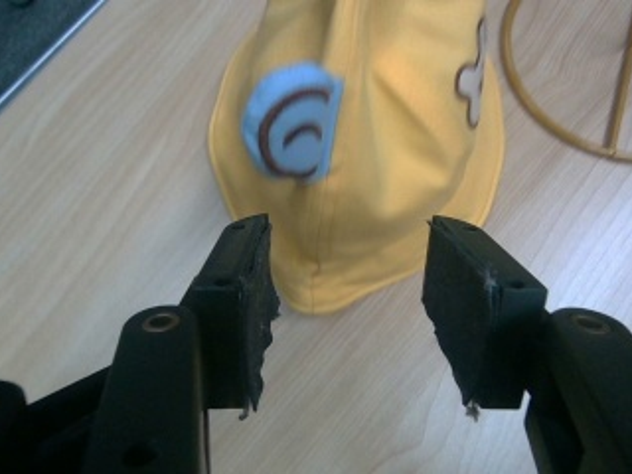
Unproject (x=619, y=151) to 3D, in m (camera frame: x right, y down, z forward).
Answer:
(0.187, -0.053, 0.265)

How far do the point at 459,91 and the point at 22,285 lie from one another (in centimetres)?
28.8

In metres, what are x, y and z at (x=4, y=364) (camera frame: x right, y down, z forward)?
(-0.197, 0.081, 0.267)

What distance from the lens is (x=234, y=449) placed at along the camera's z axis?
246mm

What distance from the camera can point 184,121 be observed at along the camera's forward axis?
11.59 inches

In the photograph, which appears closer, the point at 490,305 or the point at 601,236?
the point at 490,305

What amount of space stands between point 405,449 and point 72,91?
327 mm

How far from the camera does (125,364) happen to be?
2.46 inches

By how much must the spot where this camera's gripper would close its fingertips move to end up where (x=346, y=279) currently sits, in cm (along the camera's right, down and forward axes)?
(0.9, 1.6, 12.8)

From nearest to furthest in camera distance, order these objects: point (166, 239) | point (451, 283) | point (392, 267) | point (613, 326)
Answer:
point (613, 326) → point (451, 283) → point (392, 267) → point (166, 239)

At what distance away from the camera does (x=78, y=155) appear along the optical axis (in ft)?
0.970

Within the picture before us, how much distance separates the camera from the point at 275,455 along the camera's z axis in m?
0.244

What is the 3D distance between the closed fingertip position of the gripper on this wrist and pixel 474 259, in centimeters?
3.7

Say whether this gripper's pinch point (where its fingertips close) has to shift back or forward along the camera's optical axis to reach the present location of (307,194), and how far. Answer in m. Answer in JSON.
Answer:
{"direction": "forward", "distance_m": 0.068}

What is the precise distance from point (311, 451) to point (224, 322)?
7.77 inches

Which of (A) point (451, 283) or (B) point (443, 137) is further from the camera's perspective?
(B) point (443, 137)

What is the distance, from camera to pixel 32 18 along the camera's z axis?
1.066 meters

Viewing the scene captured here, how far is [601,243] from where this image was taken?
0.255 metres

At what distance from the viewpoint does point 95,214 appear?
0.285 metres

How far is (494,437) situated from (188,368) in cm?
23.0

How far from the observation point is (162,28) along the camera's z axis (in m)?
0.312

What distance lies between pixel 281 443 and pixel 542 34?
1.016 ft

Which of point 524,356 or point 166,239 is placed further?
point 166,239

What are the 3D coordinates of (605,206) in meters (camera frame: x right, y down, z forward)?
(0.175, -0.018, 0.260)

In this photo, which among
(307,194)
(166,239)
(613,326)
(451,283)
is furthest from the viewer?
(166,239)

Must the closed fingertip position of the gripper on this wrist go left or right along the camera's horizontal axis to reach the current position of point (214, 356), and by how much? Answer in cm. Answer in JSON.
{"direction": "left", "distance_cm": 2.7}

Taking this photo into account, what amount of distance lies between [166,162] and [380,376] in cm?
19.4
